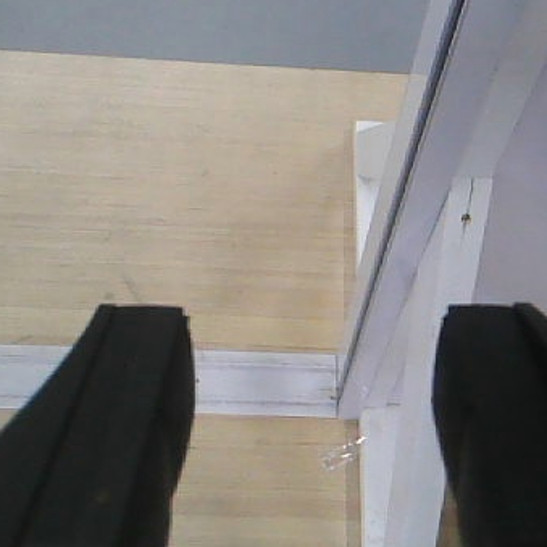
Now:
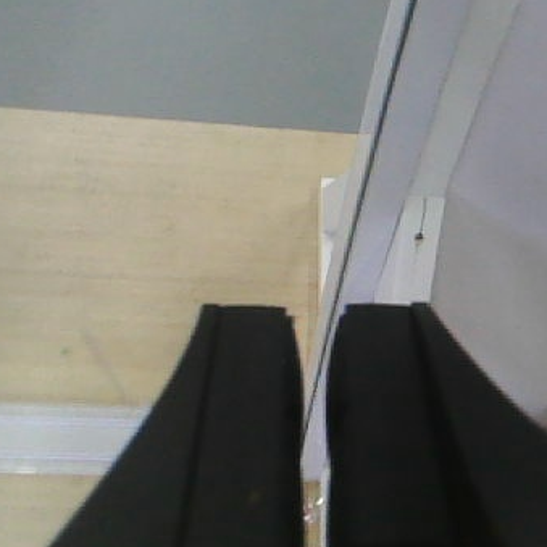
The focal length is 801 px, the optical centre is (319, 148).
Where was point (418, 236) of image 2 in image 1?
[465, 216]
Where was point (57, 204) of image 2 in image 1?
[93, 150]
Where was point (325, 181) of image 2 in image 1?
[359, 124]
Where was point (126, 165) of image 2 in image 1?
[160, 109]
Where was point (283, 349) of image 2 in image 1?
on the gripper
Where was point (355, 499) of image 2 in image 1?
on the gripper
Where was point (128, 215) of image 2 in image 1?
[163, 160]
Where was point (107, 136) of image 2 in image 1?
[139, 79]
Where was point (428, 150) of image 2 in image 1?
[478, 135]
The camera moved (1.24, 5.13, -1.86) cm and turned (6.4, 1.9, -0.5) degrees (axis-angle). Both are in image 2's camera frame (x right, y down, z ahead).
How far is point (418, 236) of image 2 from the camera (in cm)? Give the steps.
In image 1: (465, 216)
Lens distortion: small
Without the rotation = (465, 216) rotated by (-6.4, -1.9, 0.5) degrees = (439, 308)
Disparity in y = 308 − 236 = 72 px
Pixels from centre = 308 − 148 = 160 px
Depth = (focal length × move down − pixels from centre × move ahead) ÷ disparity = (801 × 5.13 − 160 × (-1.86)) ÷ 72 = (4109.13 − (-297.6)) ÷ 72 = 4406.73 ÷ 72 = 61.2 cm
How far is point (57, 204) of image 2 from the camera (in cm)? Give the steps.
In image 1: (93, 150)
Lens distortion: small
Without the rotation = (93, 150) rotated by (-6.4, -1.9, 0.5) degrees = (62, 238)
Disparity in y = 238 − 204 = 34 px
Pixels from centre = 238 − 148 = 90 px
Depth = (focal length × move down − pixels from centre × move ahead) ÷ disparity = (801 × 5.13 − 90 × (-1.86)) ÷ 34 = (4109.13 − (-167.4)) ÷ 34 = 4276.53 ÷ 34 = 125.8 cm
